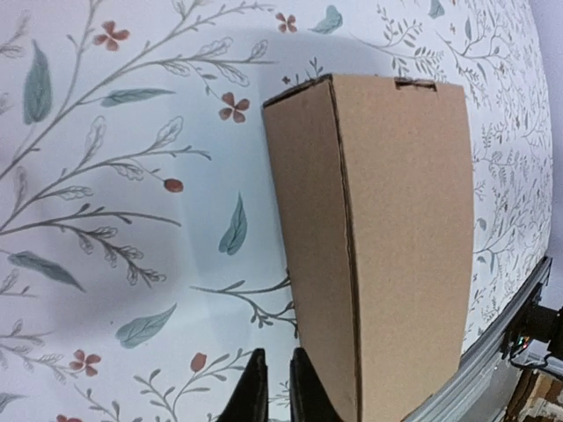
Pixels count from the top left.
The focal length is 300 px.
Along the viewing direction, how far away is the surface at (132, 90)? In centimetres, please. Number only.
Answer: 10.4
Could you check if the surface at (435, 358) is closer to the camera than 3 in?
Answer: no
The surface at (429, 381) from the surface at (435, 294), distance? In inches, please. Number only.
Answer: 2.4
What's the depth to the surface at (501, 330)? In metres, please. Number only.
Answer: 0.344
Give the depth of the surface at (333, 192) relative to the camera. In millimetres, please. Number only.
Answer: 97
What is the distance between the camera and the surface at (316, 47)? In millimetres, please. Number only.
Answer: 140
